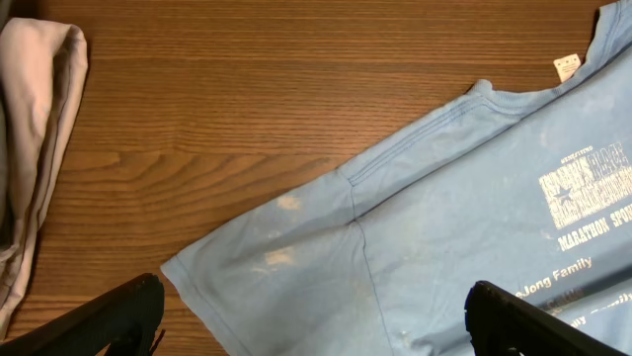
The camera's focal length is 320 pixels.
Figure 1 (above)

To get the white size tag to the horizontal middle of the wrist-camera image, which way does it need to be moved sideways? Left.
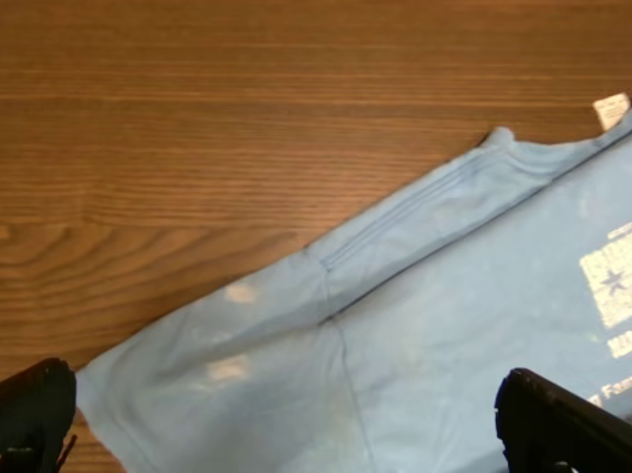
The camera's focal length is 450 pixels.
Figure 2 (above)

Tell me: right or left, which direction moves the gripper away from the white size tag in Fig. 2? Left.
